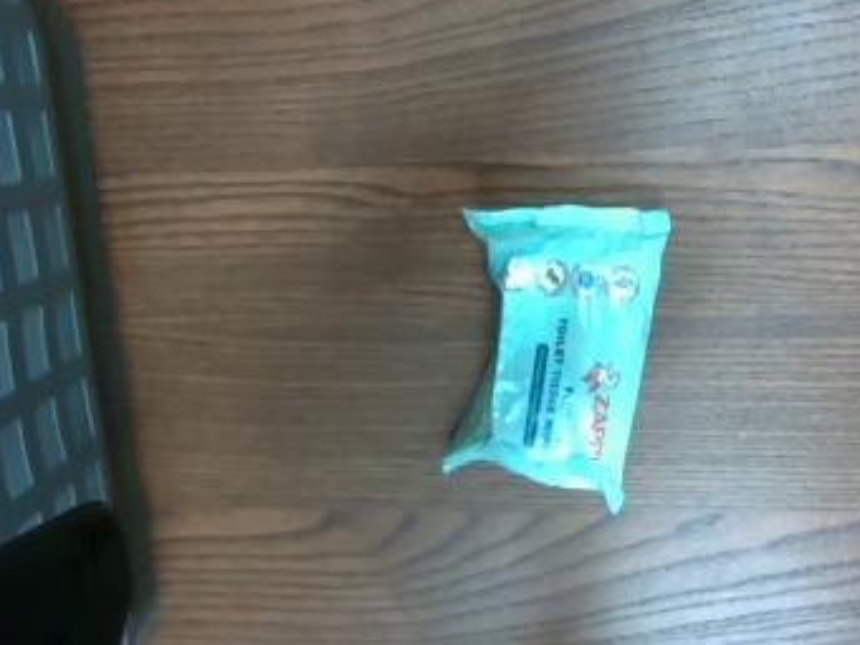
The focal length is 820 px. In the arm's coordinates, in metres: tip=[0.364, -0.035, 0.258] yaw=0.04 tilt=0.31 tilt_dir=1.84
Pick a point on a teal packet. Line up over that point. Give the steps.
Teal packet: at (575, 256)
Spot straight below the gripper: (590, 247)
Gap right in the image ≈ -0.006 m
Gap up in the image ≈ -0.004 m
Image right, in the arm's axes = (cos(yaw), sin(yaw)) = (cos(0.04), sin(0.04)) = (0.999, 0.040)
Image up, in the arm's axes = (-sin(yaw), cos(yaw)) = (-0.040, 0.999)
Move = gap right × image right + gap up × image up = -0.006 × (0.999, 0.040) + (-0.004) × (-0.040, 0.999) = (-0.006, -0.004) m
Target = tip + move = (0.364, -0.035) + (-0.006, -0.004) = (0.358, -0.039) m
Length of the move = √((-0.006)² + (-0.004)²) = 0.007 m
Lined up before moving (within 0.02 m)? 0.007 < 0.02, so yes
